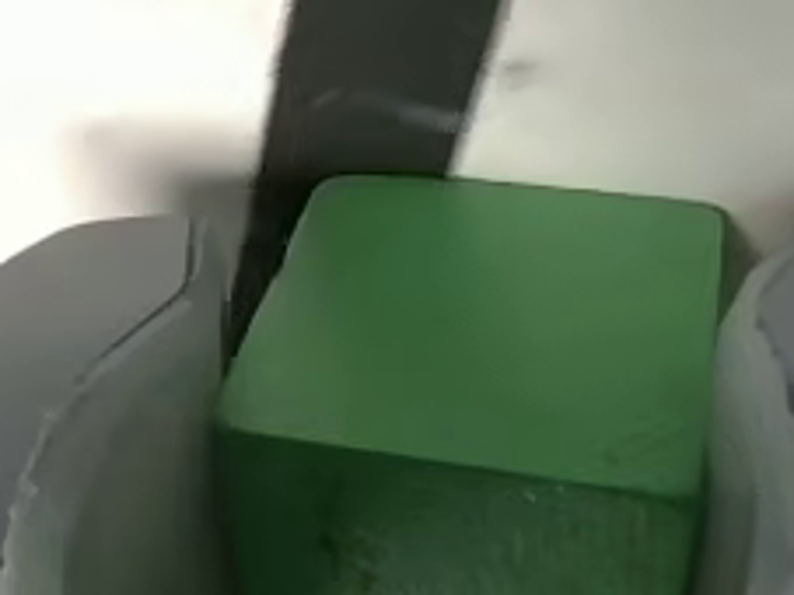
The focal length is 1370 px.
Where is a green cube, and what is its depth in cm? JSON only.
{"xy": [484, 463], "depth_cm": 10.5}
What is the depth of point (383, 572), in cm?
11.4
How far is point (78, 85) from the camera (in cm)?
14.6
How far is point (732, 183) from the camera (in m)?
0.13
